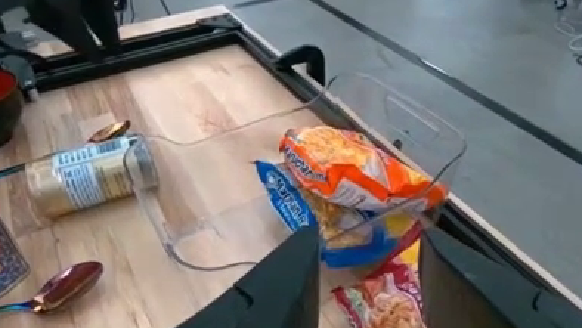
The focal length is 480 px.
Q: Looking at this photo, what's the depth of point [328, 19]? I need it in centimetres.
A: 304.1 centimetres
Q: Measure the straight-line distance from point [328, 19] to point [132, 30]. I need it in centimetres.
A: 236.9 centimetres
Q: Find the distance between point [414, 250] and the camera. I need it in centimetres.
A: 38.3 centimetres
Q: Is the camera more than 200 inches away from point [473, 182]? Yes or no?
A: no
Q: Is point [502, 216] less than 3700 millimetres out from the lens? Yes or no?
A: yes
